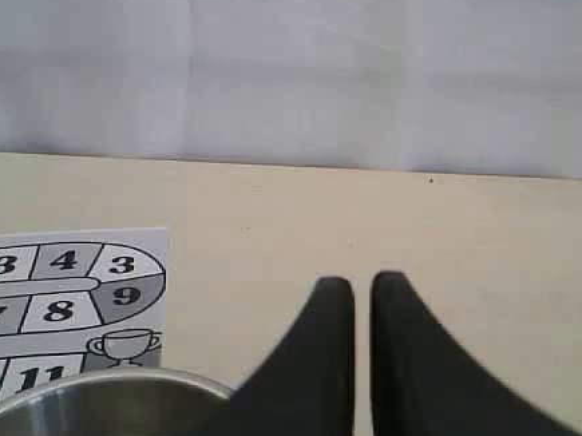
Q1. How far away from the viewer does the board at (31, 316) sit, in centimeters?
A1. about 49.3 centimeters

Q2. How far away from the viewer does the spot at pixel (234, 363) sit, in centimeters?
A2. about 45.3 centimeters

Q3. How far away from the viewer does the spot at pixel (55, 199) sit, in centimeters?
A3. about 64.8 centimeters

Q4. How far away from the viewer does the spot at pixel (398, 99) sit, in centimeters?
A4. about 69.1 centimeters

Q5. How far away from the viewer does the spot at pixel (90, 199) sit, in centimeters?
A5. about 65.0 centimeters

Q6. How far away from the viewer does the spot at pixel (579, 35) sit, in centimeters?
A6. about 64.7 centimeters

